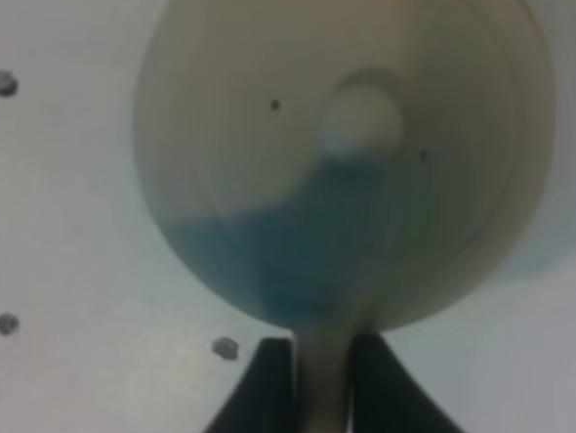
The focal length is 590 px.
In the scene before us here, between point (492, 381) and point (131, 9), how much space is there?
148 millimetres

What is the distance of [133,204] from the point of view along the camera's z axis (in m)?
0.170

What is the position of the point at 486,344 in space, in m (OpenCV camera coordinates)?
(0.058, 0.037, 0.174)

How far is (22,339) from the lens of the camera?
17.7cm

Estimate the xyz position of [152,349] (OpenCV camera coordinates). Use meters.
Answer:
(-0.040, 0.040, 0.177)

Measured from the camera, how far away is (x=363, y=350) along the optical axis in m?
0.107

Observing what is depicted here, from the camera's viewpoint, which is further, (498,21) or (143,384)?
(143,384)

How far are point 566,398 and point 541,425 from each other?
0.036 feet

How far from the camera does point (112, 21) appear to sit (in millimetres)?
162

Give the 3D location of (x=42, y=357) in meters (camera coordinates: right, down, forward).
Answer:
(-0.073, 0.042, 0.178)

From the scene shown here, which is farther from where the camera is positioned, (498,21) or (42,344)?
(42,344)

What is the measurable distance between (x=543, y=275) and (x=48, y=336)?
14.6 centimetres

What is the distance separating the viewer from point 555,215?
6.60 inches

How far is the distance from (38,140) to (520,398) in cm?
15.8

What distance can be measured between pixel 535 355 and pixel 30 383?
0.492ft

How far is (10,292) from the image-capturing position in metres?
0.175

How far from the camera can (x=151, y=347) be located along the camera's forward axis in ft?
0.579

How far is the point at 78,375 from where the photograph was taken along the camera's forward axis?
17.8cm

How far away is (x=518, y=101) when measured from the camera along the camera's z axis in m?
0.159

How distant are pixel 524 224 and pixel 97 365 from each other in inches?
5.17
